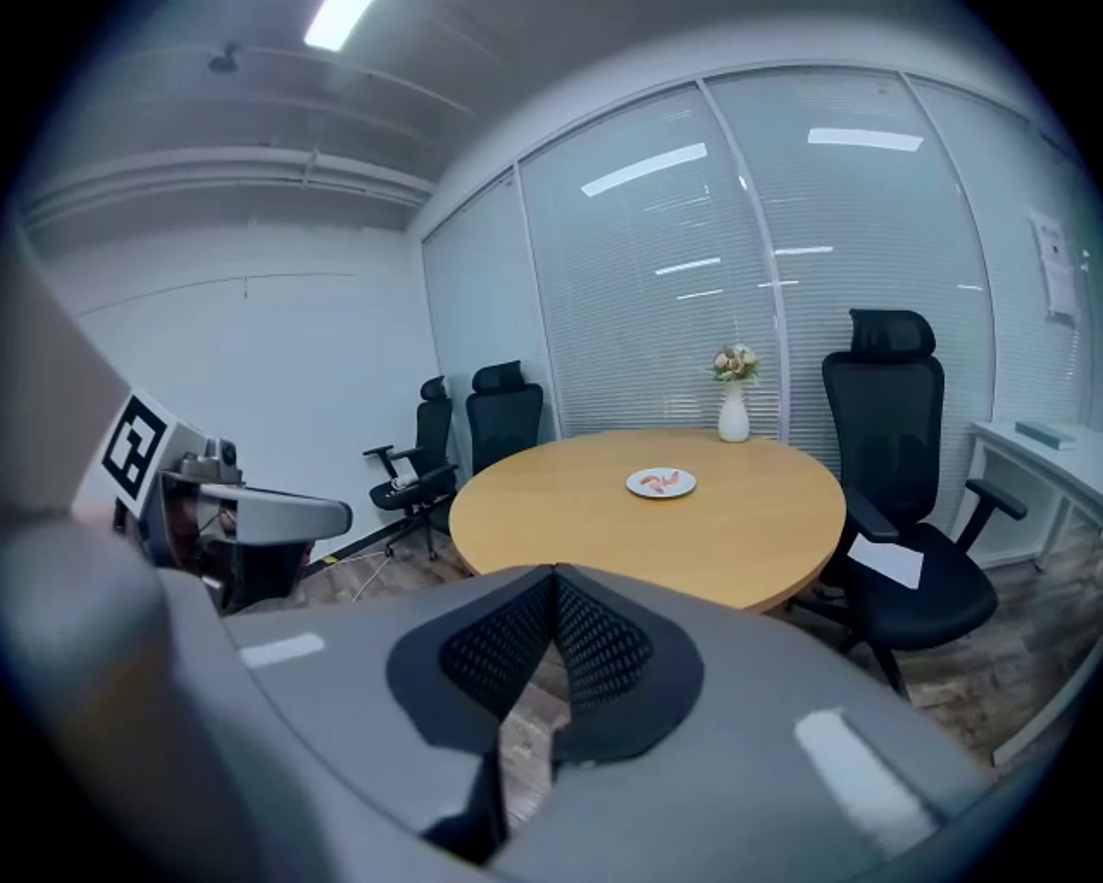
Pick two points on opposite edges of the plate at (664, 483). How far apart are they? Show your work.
Actual span ≈ 14.9 cm
Edges: (626, 483), (695, 483)
Span in the image = 695 - 626 = 69 px
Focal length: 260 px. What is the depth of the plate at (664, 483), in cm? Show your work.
Distance = focal length × actual span / span in the image = 260 × 14.9 / 69 = 56.1 cm
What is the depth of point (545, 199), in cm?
107.8
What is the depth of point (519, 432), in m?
1.398
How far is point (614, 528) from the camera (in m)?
0.421
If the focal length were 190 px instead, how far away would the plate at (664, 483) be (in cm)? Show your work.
Distance = focal length × actual span / span in the image = 190 × 14.9 / 69 = 41.0 cm
